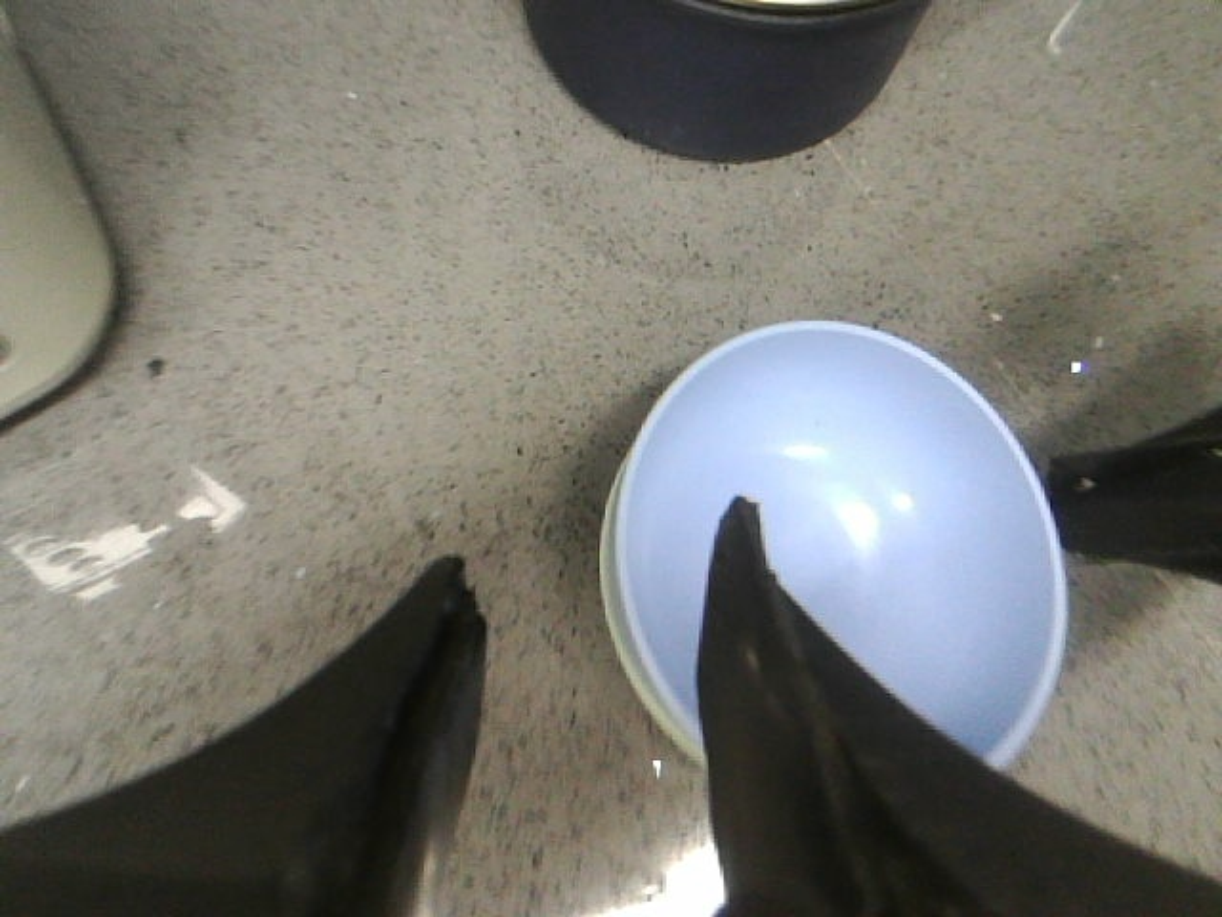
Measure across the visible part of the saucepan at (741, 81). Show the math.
True size ~ 12.7 cm
Endpoints: (558, 81), (886, 81)
Size in the image = 886 - 558 = 328 px
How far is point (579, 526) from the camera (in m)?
0.32
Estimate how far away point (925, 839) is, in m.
0.06
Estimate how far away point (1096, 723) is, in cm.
31.6
